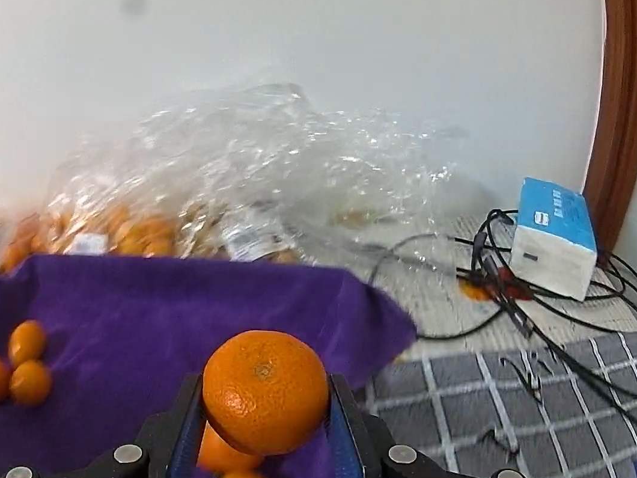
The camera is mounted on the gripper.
Q: From the middle of the image, which direction, left or right, should a sideways sweep go so that it meets the purple towel at pixel [129, 326] on its way to the border?
A: left
Q: Would someone who claims the purple towel at pixel [129, 326] lies left of the image centre be mistaken?
A: no
